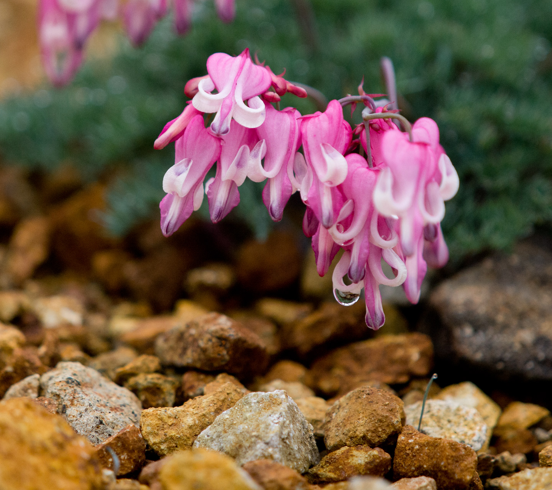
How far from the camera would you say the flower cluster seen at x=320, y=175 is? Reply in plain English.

The camera sees the flower cluster seen at x=320, y=175 at a depth of 0.132 meters.

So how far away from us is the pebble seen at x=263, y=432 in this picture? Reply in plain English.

From the lens, the pebble seen at x=263, y=432 is about 0.140 meters away.

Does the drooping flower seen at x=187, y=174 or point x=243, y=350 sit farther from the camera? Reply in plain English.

In terms of distance to the camera, between the drooping flower seen at x=187, y=174 and point x=243, y=350 the larger belongs to point x=243, y=350.

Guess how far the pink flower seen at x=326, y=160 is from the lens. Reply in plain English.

The camera's distance to the pink flower seen at x=326, y=160 comes out to 0.131 meters.

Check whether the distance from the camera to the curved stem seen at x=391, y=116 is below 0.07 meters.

Nope.

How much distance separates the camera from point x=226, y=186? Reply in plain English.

From the lens, point x=226, y=186 is about 0.139 meters away.

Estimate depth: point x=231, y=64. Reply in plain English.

Relative to the camera, point x=231, y=64 sits at a depth of 0.136 meters.

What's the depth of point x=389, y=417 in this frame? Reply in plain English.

Point x=389, y=417 has a depth from the camera of 0.148 meters.

